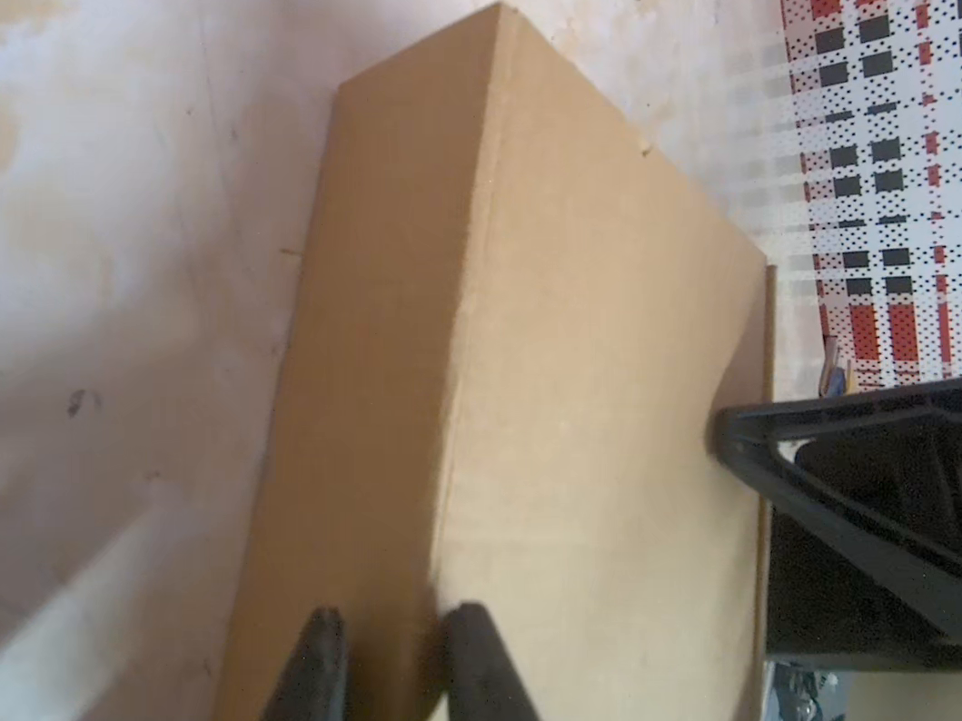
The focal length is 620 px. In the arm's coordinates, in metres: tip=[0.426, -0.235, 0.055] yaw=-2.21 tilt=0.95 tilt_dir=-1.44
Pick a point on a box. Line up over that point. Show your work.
Box: pixel (527, 337)
Where the gripper would land: (392, 649)
Error right in the image ≈ 0.031 m
Error up in the image ≈ 0.047 m
Image right, in the arm's axes = (cos(yaw), sin(yaw)) = (cos(-2.21), sin(-2.21)) = (-0.597, -0.803)
Image up, in the arm's axes = (-sin(yaw), cos(yaw)) = (0.803, -0.597)
Move = error right · image right + error up · image up = 0.031 · (-0.597, -0.803) + 0.047 · (0.803, -0.597) = (0.019, -0.053) m
Target = tip + move = (0.426, -0.235) + (0.019, -0.053) = (0.445, -0.288) m
Length of the move = √(0.019² + (-0.053)²) = 0.056 m
Lined up to begin with (within 0.02 m)? 0.056 ≥ 0.02, so no
